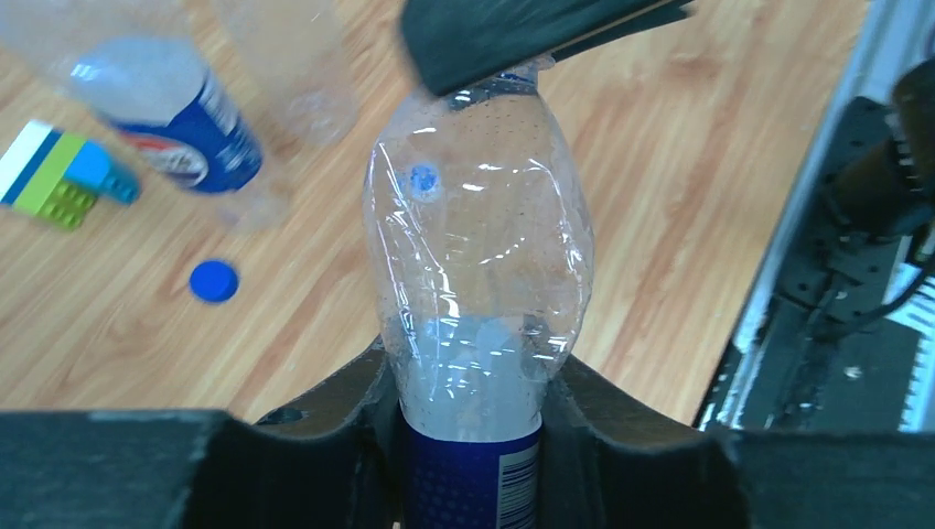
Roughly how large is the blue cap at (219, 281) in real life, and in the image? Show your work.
Physical size ≈ 3.3 cm
Edge pixels: (189, 281), (238, 281)
Size in pixels = 238 - 189 = 49 px
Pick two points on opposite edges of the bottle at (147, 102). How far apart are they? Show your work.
Physical size ≈ 5.7 cm
Edge pixels: (121, 136), (195, 45)
Size in pixels = sqrt((195 - 121)^2 + (136 - 45)^2) = 117 px
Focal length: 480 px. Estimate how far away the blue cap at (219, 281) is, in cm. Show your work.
Distance from the camera = focal length * physical size / size in pixels = 480 * 3.3 / 49 = 32.3 cm
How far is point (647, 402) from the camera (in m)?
0.322
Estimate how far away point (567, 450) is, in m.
0.076
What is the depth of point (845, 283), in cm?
34.3
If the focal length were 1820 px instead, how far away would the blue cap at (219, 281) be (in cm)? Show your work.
Distance from the camera = focal length * physical size / size in pixels = 1820 * 3.3 / 49 = 122.6 cm
